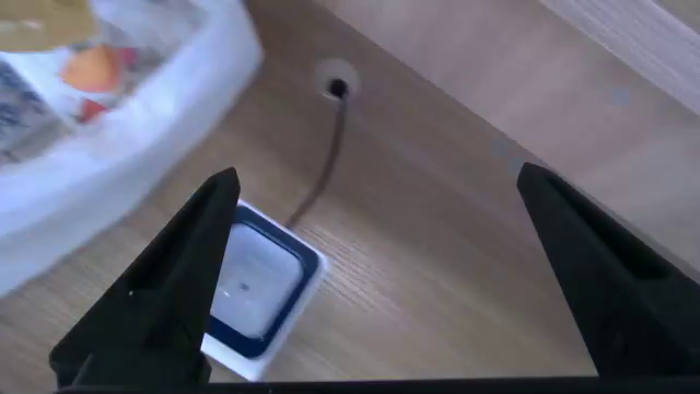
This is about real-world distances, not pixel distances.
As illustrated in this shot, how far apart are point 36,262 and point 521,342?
1.435 feet

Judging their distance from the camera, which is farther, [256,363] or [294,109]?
[294,109]

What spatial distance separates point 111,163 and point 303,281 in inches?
6.30

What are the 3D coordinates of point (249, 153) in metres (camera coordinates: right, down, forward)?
(-0.101, -0.041, 0.361)

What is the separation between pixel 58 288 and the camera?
283mm

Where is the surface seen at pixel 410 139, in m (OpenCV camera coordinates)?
(0.068, -0.062, 0.405)

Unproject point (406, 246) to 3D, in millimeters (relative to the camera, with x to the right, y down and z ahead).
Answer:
(58, 54, 372)

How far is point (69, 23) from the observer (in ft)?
0.692

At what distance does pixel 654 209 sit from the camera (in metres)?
0.386

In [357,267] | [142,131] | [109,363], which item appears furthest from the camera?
[357,267]

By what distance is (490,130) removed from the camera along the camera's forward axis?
1.370ft

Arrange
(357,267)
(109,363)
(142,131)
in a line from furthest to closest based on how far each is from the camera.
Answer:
(357,267)
(142,131)
(109,363)

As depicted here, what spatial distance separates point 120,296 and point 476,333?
35.9 cm

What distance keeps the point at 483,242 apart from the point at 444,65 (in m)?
0.198

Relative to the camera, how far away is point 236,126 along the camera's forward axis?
1.203 feet

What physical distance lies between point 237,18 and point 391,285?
0.272 m

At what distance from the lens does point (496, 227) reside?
0.406m

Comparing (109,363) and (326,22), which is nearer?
(109,363)

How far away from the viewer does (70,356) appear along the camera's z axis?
0.201 ft

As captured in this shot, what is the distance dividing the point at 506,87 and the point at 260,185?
0.877 feet

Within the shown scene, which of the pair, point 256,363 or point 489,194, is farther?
point 489,194

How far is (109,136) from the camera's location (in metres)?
0.248

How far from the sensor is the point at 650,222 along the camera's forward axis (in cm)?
40.1
